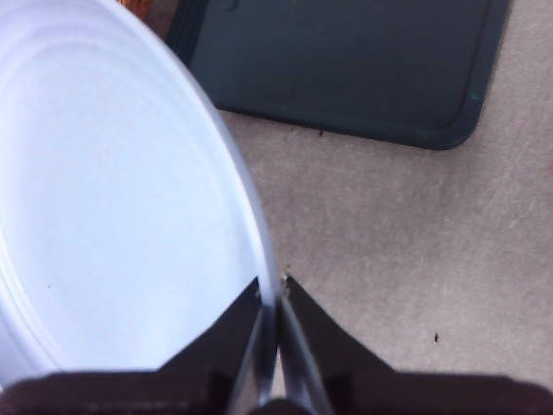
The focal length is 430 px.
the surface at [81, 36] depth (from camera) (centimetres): 14.7
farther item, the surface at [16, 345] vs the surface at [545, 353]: surface at [545, 353]
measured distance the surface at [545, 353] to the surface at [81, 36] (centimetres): 29.6
